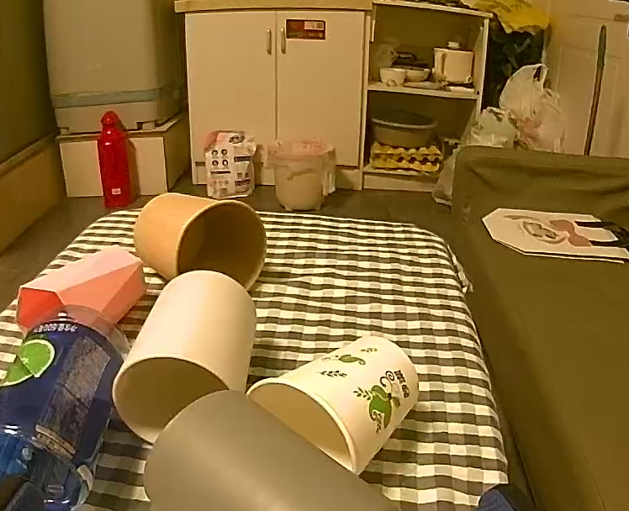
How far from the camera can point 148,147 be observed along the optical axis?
1.99 m

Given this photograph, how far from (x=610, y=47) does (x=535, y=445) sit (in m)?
1.50

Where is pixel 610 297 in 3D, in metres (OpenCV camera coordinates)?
(0.562, 0.060, 0.869)

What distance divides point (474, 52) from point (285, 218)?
5.992 ft

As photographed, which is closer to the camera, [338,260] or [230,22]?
[338,260]

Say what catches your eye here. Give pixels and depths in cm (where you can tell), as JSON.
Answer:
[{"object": "pink faceted cup", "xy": [81, 290], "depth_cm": 33.2}, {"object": "blue bottle-shaped cup", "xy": [48, 416], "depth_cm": 21.2}, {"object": "brown paper cup", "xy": [199, 244]}, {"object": "plain white cup", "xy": [182, 353], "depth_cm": 25.3}]

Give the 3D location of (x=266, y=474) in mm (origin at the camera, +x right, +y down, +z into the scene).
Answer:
(-18, 86, 191)

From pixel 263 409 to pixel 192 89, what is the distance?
1.98m

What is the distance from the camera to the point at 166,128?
2.02m

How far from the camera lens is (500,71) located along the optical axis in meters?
2.03

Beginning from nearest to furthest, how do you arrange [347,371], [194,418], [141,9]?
[194,418]
[347,371]
[141,9]

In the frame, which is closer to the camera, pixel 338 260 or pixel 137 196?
pixel 338 260

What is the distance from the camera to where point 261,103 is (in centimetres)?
202.1

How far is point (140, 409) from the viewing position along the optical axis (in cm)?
27.1

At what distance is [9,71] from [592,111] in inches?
76.91

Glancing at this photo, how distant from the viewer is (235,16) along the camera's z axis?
1867 mm

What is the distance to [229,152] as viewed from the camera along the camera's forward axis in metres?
1.99

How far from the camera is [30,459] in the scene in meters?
0.20
